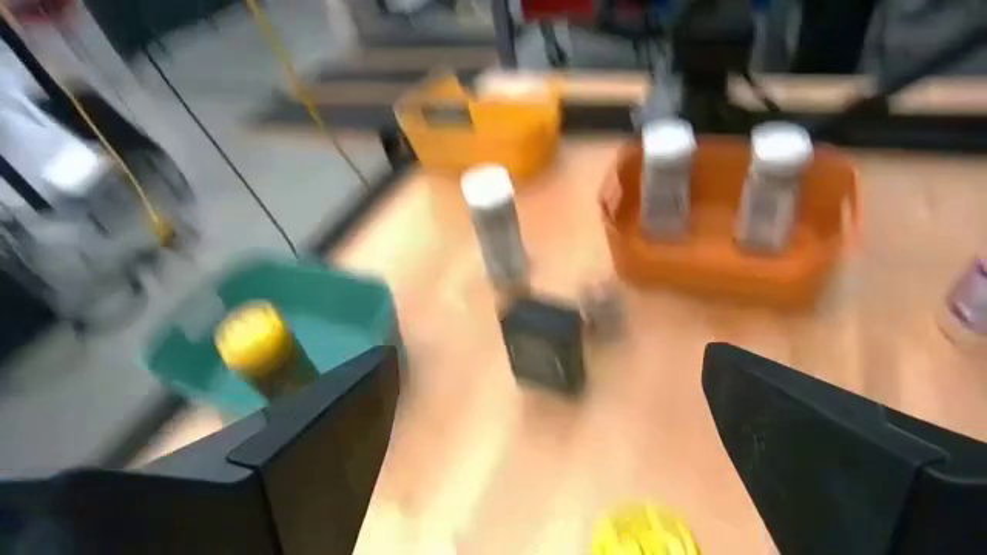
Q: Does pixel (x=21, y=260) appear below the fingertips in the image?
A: no
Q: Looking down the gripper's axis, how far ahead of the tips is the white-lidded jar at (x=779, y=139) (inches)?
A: 13.6
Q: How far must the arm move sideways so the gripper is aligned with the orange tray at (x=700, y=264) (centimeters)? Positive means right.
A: 16.0
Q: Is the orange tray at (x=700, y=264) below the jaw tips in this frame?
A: no
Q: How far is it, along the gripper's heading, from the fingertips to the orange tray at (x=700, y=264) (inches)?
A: 12.0
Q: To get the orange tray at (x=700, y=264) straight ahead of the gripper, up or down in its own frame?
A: down
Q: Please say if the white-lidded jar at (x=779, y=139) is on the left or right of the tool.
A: right
